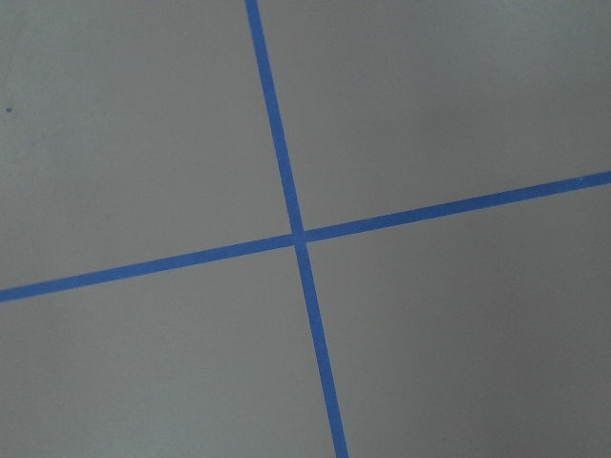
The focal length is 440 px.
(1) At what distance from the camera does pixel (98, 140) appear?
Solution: The camera is 36.9 cm from pixel (98, 140).
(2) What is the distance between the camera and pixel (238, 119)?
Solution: Pixel (238, 119) sits about 36.7 cm away.
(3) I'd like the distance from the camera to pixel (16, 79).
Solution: Approximately 37.0 cm.
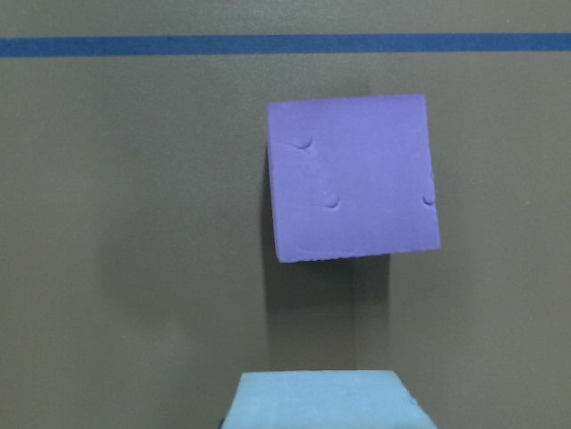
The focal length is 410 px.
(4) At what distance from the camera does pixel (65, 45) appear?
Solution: The camera is 21.1 cm from pixel (65, 45).
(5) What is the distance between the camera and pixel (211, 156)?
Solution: Pixel (211, 156) sits about 21.3 cm away.
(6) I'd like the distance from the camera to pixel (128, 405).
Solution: Approximately 20.6 cm.
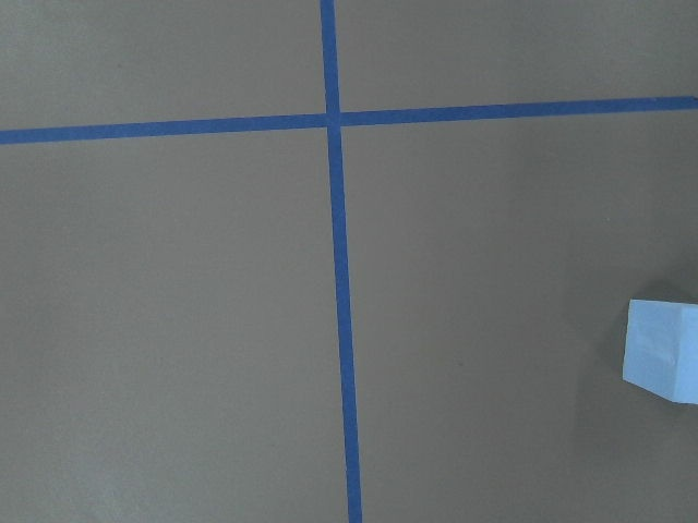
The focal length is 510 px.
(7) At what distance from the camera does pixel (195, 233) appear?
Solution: The camera is 37.0 cm from pixel (195, 233).
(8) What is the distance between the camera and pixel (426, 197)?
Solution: Pixel (426, 197) sits about 37.1 cm away.
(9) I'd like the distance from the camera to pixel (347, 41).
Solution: Approximately 36.7 cm.
